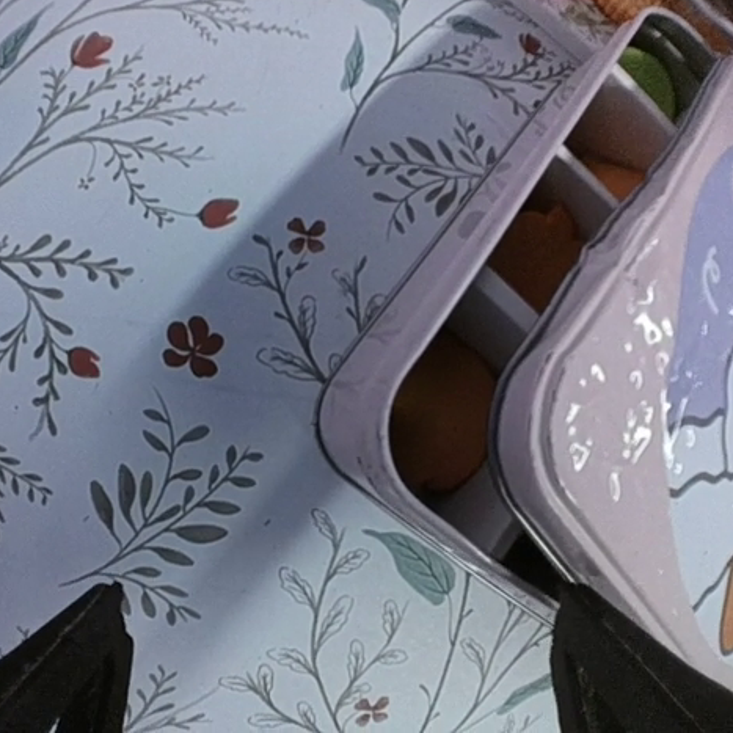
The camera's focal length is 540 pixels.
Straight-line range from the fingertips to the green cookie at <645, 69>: 19 centimeters.
